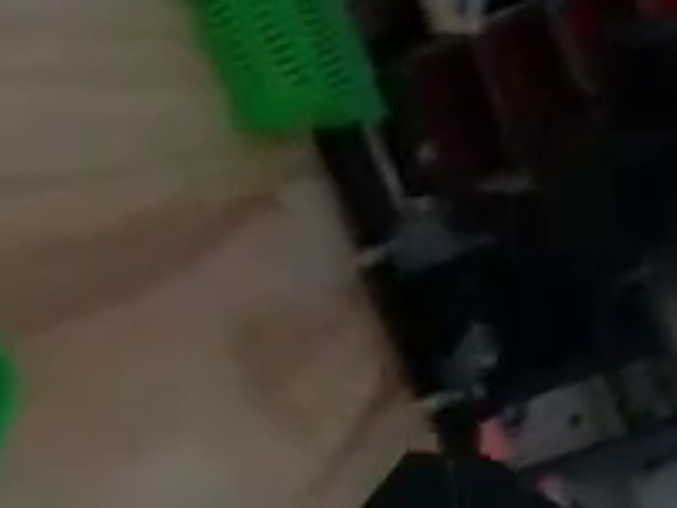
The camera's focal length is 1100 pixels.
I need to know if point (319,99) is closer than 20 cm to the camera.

no

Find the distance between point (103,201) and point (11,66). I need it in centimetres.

about 6.1 cm

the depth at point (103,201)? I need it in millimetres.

about 433 mm

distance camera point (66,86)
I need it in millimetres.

about 441 mm

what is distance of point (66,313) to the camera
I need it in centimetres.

about 37.6 cm

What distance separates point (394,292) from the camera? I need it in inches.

about 29.9 in

